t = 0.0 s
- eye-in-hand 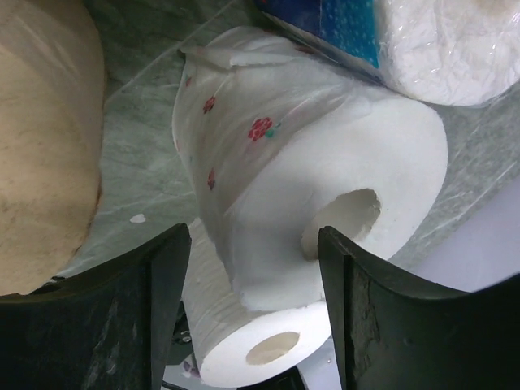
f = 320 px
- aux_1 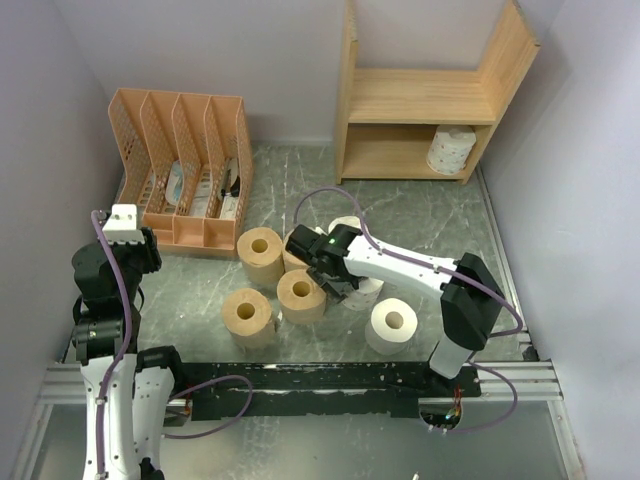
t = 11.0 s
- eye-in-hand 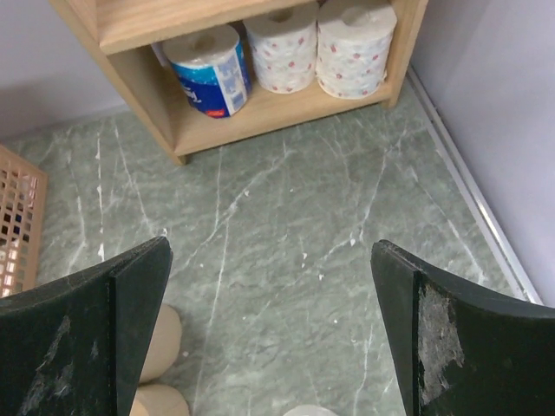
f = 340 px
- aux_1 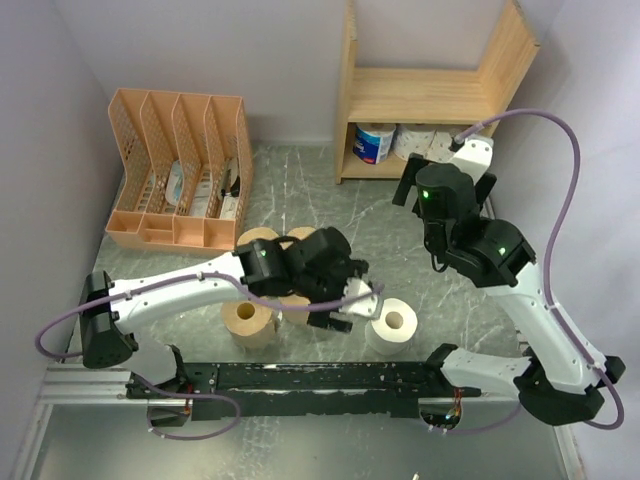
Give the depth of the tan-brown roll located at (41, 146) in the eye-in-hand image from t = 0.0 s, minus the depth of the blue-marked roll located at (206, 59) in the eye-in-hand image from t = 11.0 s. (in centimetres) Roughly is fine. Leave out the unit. -40
